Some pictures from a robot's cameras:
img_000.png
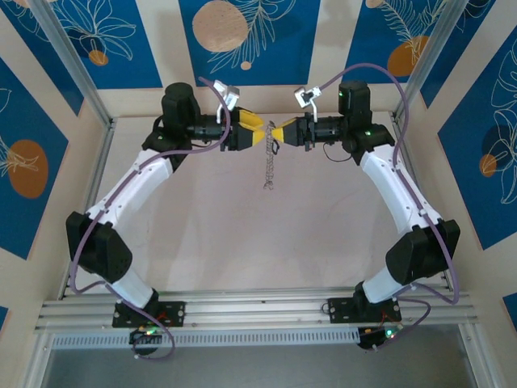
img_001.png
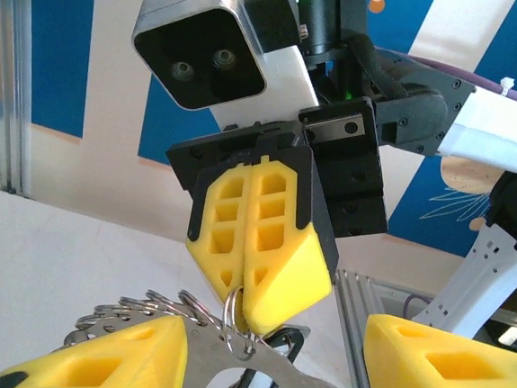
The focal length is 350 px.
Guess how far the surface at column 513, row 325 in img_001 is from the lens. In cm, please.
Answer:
Roughly 82.3 cm.
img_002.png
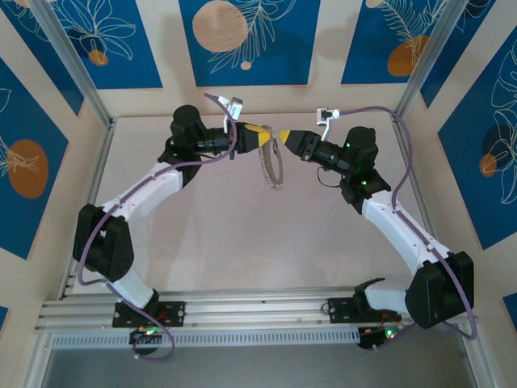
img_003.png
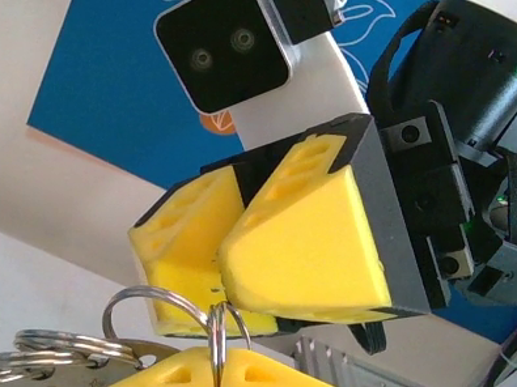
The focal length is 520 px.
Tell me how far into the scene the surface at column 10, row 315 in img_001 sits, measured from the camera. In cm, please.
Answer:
Roughly 48.9 cm.
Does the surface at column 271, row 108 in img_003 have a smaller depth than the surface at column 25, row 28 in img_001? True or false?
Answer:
True.
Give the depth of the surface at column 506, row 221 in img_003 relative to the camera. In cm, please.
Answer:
Roughly 26.2 cm.
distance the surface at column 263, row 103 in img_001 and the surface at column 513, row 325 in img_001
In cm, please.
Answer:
Roughly 96.6 cm.
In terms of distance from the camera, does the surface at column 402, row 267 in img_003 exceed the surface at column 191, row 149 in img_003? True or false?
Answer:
False.
